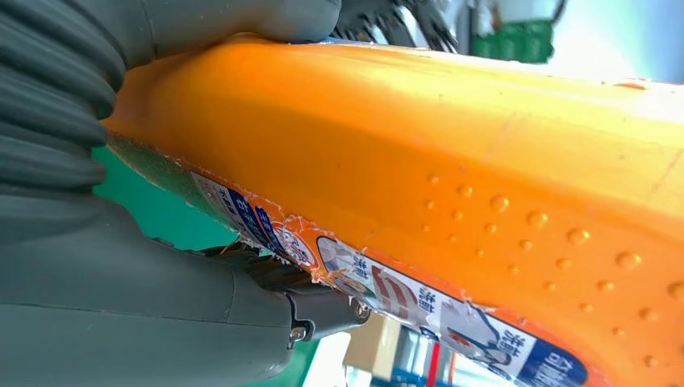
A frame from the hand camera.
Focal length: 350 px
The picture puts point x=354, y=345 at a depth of 735 millimetres.
